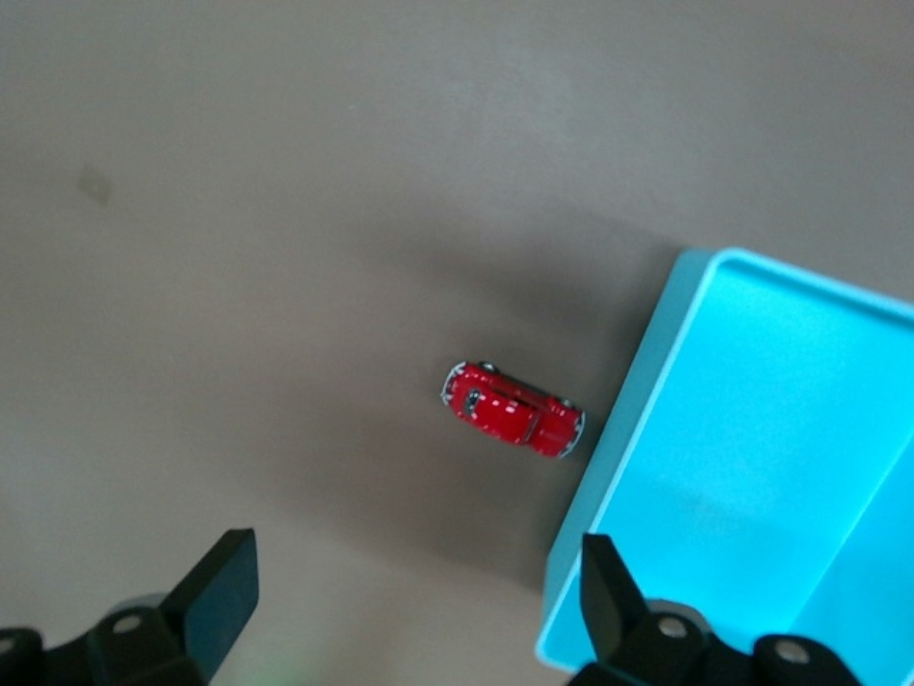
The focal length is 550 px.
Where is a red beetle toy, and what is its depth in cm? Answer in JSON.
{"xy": [506, 408], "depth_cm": 42.1}
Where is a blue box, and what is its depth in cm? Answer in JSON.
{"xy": [747, 482], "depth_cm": 45.0}
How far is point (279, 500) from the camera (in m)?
0.513
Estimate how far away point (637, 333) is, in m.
0.429
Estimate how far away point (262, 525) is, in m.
0.523
